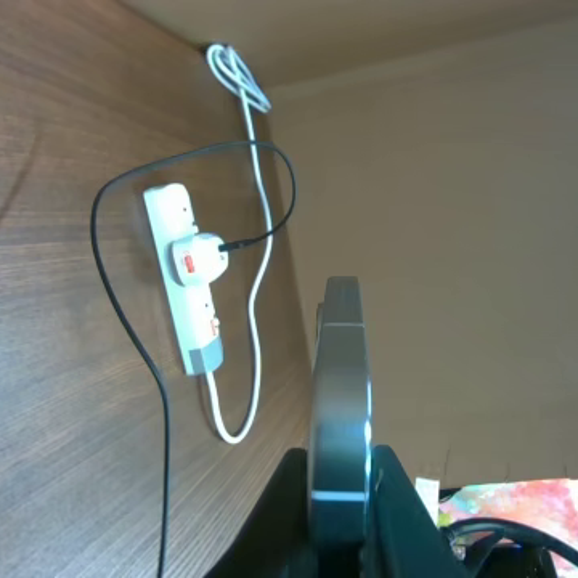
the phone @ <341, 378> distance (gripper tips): 3 centimeters
